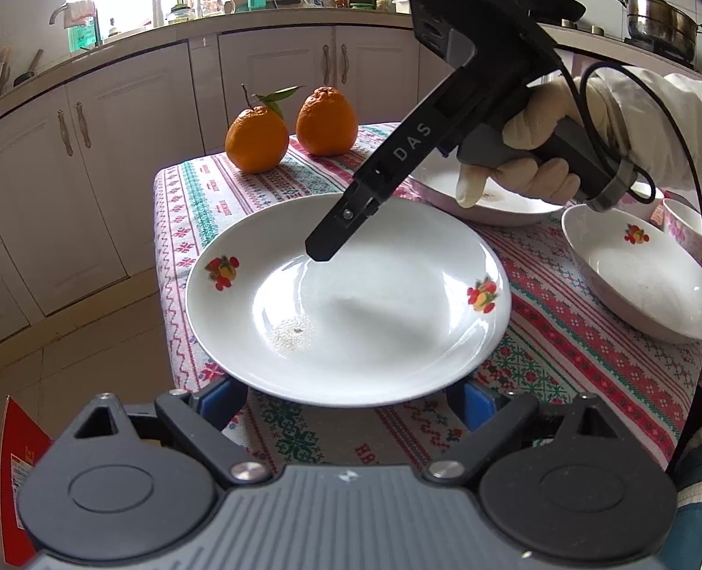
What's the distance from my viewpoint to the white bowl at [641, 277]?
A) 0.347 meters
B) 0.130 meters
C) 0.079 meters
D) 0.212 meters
D)
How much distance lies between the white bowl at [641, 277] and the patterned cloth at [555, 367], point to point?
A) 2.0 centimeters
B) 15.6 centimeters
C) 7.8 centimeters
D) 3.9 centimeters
B)
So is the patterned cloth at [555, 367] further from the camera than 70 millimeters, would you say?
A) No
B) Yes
B)
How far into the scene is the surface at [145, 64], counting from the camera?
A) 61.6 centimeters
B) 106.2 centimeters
A)
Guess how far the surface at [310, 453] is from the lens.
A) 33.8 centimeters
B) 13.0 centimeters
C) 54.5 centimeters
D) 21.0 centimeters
B)
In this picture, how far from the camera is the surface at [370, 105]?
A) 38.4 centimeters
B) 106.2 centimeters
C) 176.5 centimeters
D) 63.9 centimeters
B)
